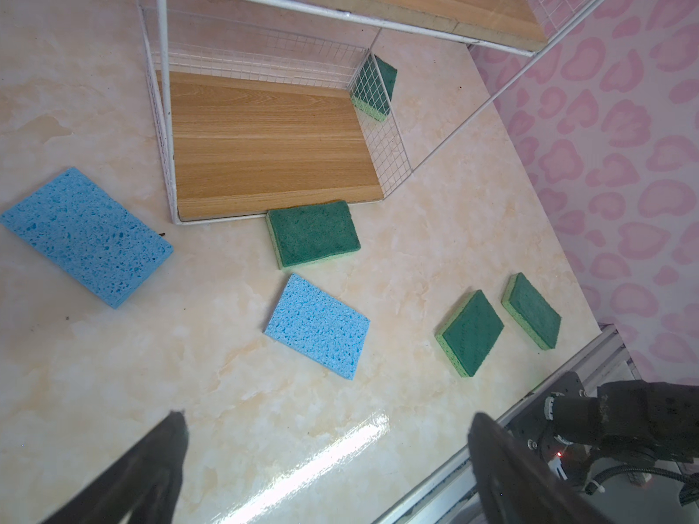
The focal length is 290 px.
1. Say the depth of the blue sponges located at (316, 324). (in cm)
34.9
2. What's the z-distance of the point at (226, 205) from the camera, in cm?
33.8
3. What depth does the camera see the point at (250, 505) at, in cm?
27.8
